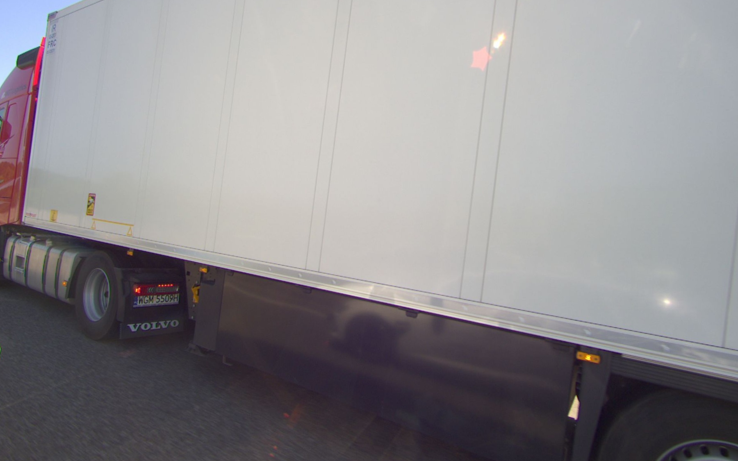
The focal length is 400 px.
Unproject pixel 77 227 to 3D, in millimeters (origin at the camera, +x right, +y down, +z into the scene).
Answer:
(-3459, -29, 4912)

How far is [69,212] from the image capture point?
16.6 feet

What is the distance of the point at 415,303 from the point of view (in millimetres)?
2406

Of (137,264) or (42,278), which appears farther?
(42,278)

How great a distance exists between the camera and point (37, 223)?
576cm

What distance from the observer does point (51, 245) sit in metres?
5.62

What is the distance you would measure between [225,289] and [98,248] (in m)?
2.81

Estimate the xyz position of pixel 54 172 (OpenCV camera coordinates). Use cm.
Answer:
(-415, -73, 549)

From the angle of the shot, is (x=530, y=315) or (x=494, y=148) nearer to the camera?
(x=530, y=315)

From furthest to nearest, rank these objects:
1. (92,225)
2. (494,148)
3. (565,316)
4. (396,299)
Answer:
(92,225)
(396,299)
(494,148)
(565,316)

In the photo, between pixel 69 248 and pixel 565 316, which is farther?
pixel 69 248

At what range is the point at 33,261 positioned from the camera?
5.80 metres

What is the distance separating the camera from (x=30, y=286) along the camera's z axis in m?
5.79

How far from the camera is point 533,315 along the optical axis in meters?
2.11

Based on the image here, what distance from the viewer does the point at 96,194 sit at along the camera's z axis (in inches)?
189

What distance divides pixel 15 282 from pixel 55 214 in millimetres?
1417

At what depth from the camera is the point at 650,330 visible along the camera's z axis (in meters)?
1.84

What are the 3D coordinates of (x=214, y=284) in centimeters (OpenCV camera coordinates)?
(-152, 51, 402)

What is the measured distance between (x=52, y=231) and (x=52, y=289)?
2.42 feet

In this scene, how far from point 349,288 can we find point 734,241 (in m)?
2.05

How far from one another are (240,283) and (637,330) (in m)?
3.72

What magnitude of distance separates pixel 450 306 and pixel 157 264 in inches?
176

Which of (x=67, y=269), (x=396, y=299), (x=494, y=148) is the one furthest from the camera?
(x=67, y=269)
